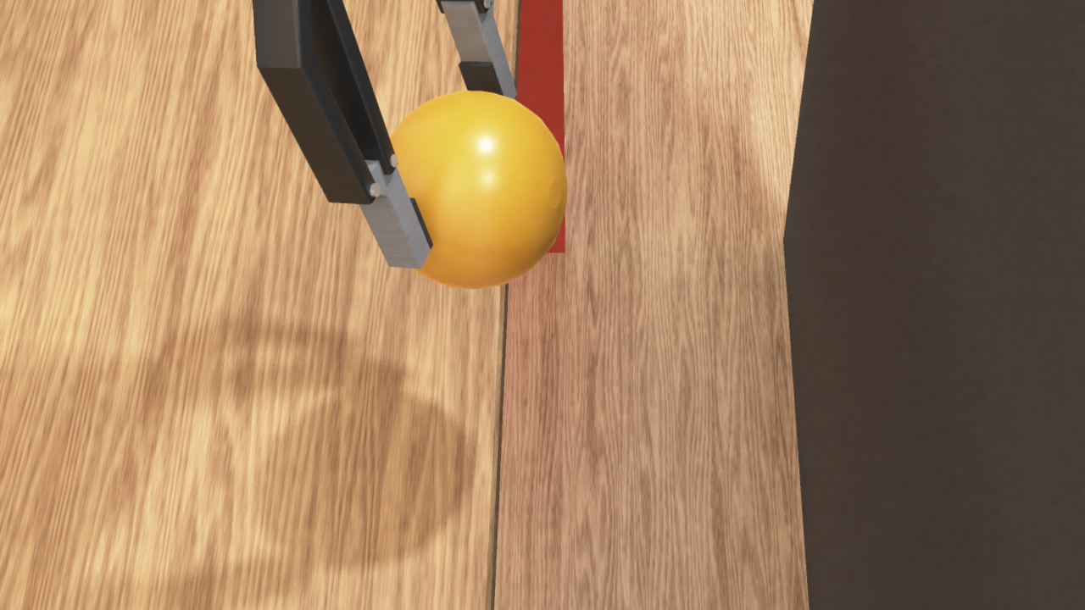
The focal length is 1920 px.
the spot at (358, 24) z-depth = 98.3 centimeters
the spot at (248, 438) depth (from camera) = 82.6 centimeters
lens-to-spot at (453, 285) distance = 71.1 centimeters
the spot at (1040, 381) distance from viewpoint = 82.3 centimeters
